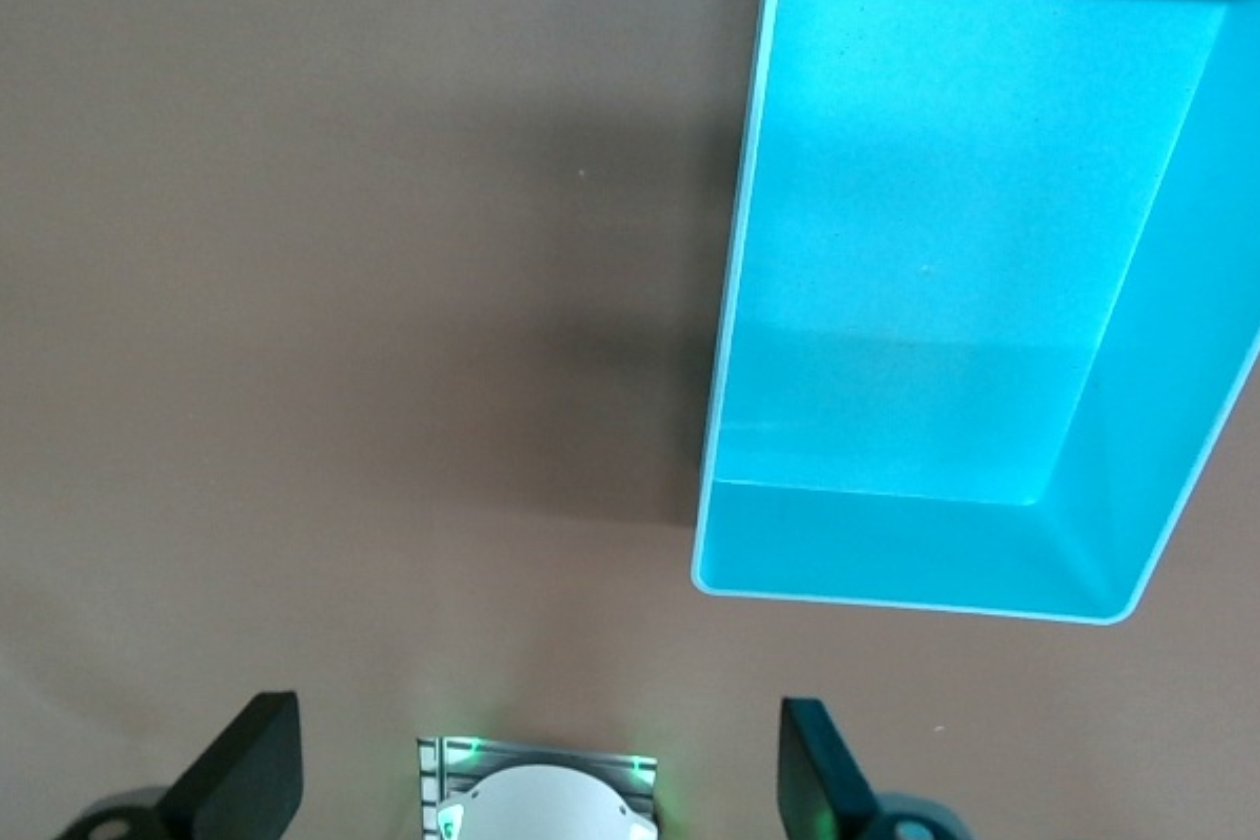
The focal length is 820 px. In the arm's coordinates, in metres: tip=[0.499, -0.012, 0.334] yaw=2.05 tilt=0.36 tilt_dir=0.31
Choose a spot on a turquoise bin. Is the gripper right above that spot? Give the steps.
Turquoise bin: pixel (997, 302)
Going straight down, the gripper lands at: (613, 259)
Offset right in the picture ≈ 0.220 m
Offset up in the picture ≈ -0.022 m
Picture right, in the arm's axes = (cos(yaw), sin(yaw)) = (cos(2.05), sin(2.05)) = (-0.461, 0.887)
Picture up, in the arm's axes = (-sin(yaw), cos(yaw)) = (-0.887, -0.461)
Move = offset right × picture right + offset up × picture up = 0.220 × (-0.461, 0.887) + (-0.022) × (-0.887, -0.461) = (-0.082, 0.205) m
Goal = tip + move = (0.499, -0.012) + (-0.082, 0.205) = (0.417, 0.193) m
Length of the move = √((-0.082)² + 0.205²) = 0.221 m
Lined up (within 0.02 m)? 0.221 ≥ 0.02, so no
